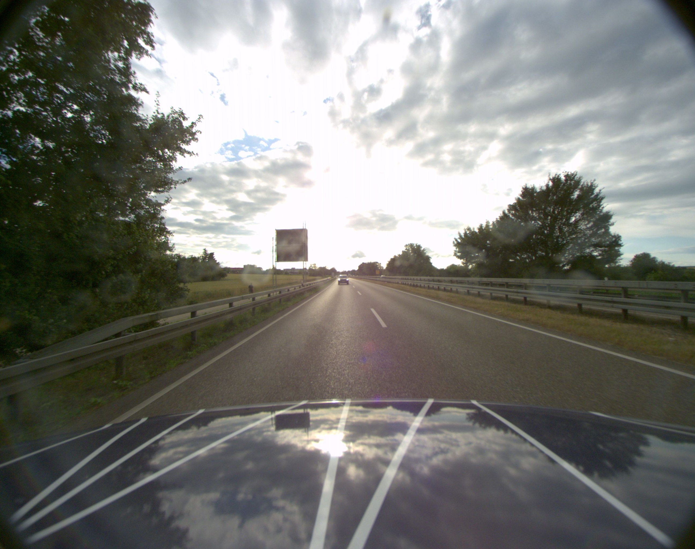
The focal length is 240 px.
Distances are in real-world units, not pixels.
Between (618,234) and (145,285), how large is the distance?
35881mm

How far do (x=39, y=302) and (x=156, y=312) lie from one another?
332 cm

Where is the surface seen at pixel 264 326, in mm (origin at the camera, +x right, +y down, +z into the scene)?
(-2865, 1676, 8288)

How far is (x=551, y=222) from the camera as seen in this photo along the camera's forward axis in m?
22.4

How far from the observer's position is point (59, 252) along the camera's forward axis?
15.7 feet

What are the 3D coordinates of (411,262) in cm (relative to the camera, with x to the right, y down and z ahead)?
(1727, -419, 6684)

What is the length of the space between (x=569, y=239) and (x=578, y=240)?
0.70 m

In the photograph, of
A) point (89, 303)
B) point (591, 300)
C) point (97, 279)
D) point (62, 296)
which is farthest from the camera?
point (591, 300)

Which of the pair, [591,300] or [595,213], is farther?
[595,213]

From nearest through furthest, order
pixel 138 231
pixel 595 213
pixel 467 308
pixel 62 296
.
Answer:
pixel 62 296 → pixel 138 231 → pixel 467 308 → pixel 595 213

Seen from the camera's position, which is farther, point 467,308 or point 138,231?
point 467,308

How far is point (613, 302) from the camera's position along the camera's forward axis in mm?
7172

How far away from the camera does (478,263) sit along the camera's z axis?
40.9 metres

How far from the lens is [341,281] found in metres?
41.3

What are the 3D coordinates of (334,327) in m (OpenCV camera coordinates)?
(-0.47, 1.60, 7.83)

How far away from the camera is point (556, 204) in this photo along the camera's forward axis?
23020 mm

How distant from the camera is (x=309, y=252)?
90.2ft

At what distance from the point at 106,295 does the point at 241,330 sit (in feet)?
11.7

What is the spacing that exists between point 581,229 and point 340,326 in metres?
27.0

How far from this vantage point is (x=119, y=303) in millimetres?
6208

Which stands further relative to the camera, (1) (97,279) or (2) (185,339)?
(1) (97,279)

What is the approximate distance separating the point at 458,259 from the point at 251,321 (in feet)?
124

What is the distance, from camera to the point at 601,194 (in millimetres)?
21913
